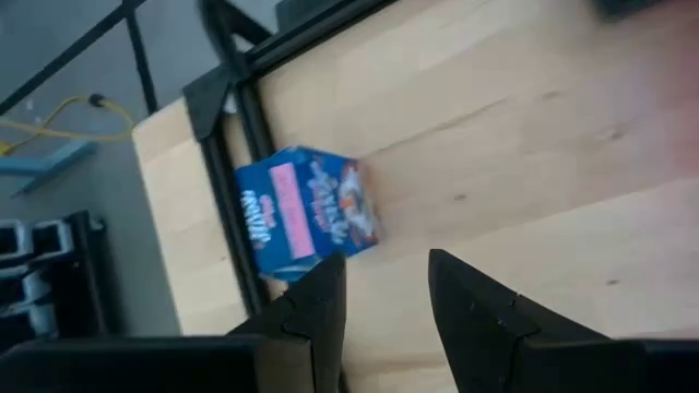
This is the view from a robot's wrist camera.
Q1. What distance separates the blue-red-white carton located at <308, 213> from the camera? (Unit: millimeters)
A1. Estimated at 205 mm.

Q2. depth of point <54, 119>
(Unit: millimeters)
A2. That's 1903 mm.

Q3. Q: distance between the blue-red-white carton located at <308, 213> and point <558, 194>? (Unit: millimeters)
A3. 182 mm

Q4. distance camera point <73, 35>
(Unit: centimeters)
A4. That's 181 cm.

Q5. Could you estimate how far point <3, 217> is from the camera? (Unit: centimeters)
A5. About 206 cm from the camera.

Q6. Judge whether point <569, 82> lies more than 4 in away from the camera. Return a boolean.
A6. true

